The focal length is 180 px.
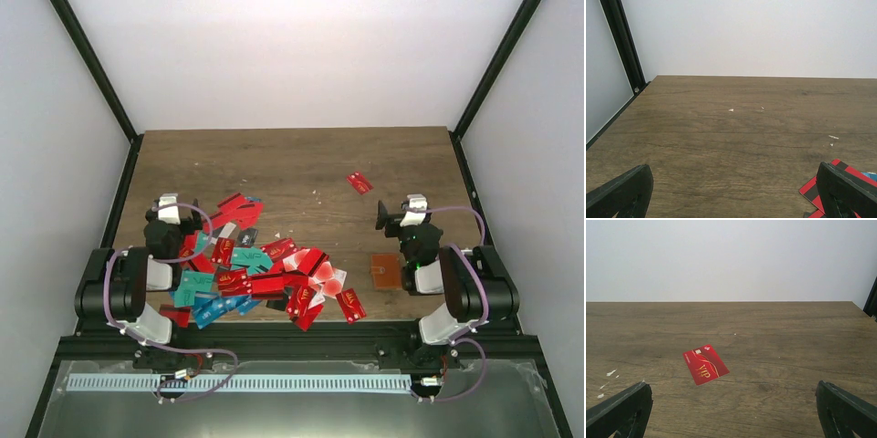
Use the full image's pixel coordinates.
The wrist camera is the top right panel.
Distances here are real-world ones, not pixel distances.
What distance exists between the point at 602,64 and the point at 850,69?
0.596 metres

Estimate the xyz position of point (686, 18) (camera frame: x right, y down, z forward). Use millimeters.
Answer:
(-109, -214, 411)

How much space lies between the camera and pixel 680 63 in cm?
47.4

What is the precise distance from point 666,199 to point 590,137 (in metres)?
0.253

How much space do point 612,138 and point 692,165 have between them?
0.151 metres

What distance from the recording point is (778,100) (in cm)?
38.2

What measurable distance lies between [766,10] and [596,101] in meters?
0.412

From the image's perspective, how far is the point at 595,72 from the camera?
35.8 cm

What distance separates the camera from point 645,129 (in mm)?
305

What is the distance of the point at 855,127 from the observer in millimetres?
309

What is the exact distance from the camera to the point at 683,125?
316 mm

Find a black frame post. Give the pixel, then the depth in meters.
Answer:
(624, 46), 0.424 meters

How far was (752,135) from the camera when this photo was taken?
293 millimetres

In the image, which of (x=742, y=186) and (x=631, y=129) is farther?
(x=631, y=129)

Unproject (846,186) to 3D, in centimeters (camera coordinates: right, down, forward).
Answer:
(4.6, 3.1, 7.2)

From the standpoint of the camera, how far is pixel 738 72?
1.579ft

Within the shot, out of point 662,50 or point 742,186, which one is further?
point 662,50

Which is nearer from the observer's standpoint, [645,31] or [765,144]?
[765,144]
